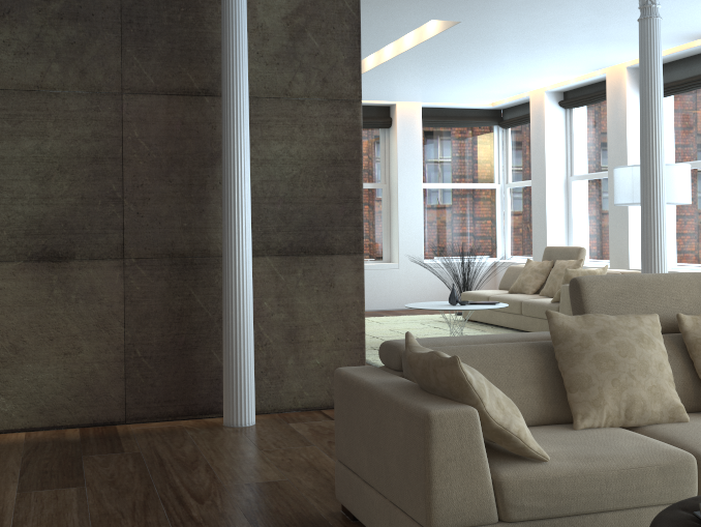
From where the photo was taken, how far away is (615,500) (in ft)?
10.1

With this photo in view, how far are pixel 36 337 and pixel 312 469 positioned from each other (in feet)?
6.51

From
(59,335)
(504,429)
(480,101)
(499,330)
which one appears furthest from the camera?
(480,101)

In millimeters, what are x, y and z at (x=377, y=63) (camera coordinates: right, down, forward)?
(306, -2232, 10167)

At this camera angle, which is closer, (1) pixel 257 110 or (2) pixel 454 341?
(2) pixel 454 341

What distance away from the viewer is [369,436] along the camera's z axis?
3.38 meters

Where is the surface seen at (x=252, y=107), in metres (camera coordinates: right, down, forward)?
(-0.62, -0.99, 5.76)

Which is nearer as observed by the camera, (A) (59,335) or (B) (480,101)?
(A) (59,335)

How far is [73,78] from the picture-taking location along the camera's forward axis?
5.42m

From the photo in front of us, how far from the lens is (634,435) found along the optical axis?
3.39 metres

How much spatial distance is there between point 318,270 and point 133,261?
46.2 inches

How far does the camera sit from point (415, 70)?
34.6 feet

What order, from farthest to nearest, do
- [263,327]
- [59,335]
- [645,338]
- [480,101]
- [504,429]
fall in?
[480,101]
[263,327]
[59,335]
[645,338]
[504,429]

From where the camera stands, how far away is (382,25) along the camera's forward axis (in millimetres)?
8164

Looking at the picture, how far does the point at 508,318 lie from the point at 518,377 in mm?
6846

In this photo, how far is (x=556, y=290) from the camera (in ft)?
33.0

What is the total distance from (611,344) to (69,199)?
3331mm

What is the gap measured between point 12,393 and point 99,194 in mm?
1270

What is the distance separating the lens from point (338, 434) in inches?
148

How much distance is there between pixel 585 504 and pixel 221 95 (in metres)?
3.60

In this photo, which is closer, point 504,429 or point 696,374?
point 504,429

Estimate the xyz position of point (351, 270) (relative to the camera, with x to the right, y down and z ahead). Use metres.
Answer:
(0.00, 0.05, 6.00)

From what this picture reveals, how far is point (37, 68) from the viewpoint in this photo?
5.36 m
